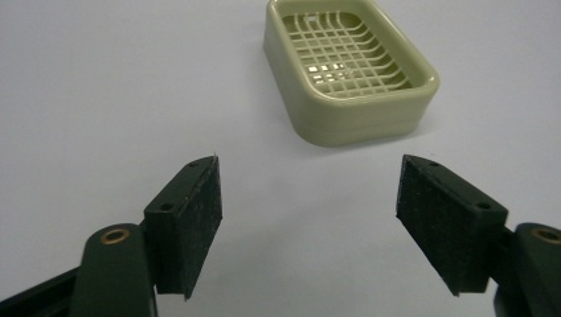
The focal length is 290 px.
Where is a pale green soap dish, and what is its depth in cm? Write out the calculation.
Location: (357, 78)
Opposite edges: (274, 73), (435, 73)
Span in pixels = 435 − 274 = 161 px
Actual span ≈ 10.0 cm
Distance from the camera = focal length × actual span / span in pixels = 290 × 10.0 / 161 = 18.0 cm
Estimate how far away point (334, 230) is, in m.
0.142
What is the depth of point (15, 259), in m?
0.126
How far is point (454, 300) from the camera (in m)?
0.126
